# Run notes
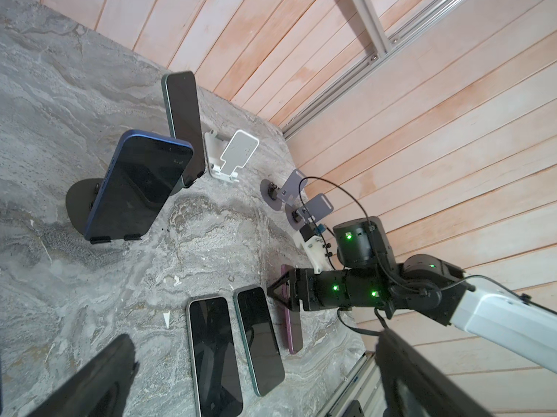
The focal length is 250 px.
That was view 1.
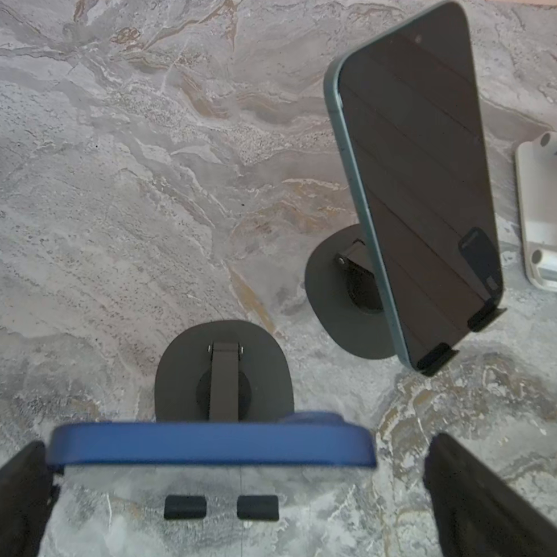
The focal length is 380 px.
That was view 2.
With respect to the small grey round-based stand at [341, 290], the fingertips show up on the left side of the frame.
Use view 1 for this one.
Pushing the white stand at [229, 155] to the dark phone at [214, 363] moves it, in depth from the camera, closer
